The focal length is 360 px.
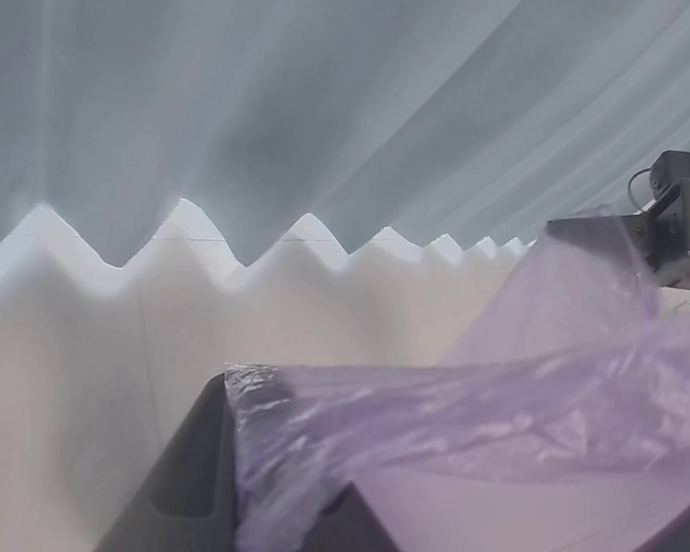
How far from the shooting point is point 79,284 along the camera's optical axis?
14.35 inches

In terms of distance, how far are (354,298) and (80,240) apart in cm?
48.3

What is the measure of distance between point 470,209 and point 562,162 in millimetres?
217

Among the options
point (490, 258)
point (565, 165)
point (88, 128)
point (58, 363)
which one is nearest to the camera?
point (88, 128)

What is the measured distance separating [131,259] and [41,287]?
122 millimetres

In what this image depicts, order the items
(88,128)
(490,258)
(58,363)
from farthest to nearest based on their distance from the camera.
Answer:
(490,258)
(58,363)
(88,128)

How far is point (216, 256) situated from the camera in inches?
20.81

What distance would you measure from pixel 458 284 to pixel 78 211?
83.3 cm

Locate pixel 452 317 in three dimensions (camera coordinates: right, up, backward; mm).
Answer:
(243, -96, -833)

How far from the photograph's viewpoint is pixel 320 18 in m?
0.280

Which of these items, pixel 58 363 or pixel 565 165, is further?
pixel 565 165

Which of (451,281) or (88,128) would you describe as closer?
(88,128)

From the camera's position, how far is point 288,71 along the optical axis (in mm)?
318

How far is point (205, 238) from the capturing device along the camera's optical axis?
525mm

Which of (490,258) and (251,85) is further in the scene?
(490,258)

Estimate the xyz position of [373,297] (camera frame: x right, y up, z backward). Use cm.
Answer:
(5.6, -4.3, -71.7)

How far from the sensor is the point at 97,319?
14.48 inches

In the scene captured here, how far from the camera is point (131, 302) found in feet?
1.332

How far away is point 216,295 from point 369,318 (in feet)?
0.982

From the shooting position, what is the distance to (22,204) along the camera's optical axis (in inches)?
11.14

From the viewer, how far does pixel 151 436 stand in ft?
1.200

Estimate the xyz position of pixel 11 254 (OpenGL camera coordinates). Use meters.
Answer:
(-0.401, 0.004, -0.311)

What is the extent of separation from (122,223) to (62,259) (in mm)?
138
